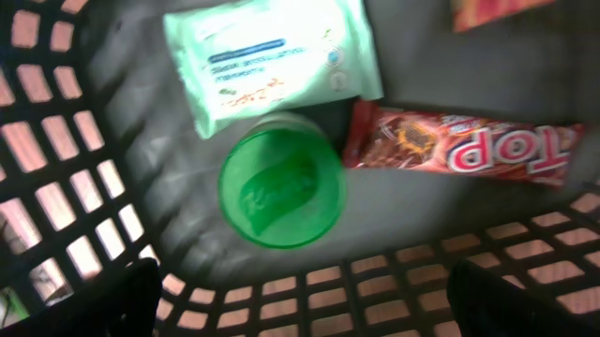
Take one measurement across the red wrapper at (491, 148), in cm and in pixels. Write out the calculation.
Physical span ≈ 16.7 cm
Endpoints: (350, 133), (569, 157)
Span in the image = √((569 - 350)² + (157 - 133)²) = 220 px
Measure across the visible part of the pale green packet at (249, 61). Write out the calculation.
Physical span ≈ 12.9 cm
Endpoints: (181, 77), (372, 33)
Span in the image = √((372 - 181)² + (77 - 33)²) = 196 px
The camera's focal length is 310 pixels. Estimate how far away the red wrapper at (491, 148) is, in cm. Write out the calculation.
Distance from the camera = focal length · physical span / span in the image = 310 · 16.7 / 220 = 23.5 cm
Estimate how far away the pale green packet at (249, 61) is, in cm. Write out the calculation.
Distance from the camera = focal length · physical span / span in the image = 310 · 12.9 / 196 = 20.4 cm
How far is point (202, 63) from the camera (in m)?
0.193
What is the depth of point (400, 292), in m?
0.206
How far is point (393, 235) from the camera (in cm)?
24.8
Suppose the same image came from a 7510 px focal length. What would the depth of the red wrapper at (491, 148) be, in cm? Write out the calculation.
Distance from the camera = focal length · physical span / span in the image = 7510 · 16.7 / 220 = 570.1 cm
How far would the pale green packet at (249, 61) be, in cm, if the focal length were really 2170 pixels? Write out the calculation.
Distance from the camera = focal length · physical span / span in the image = 2170 · 12.9 / 196 = 142.8 cm
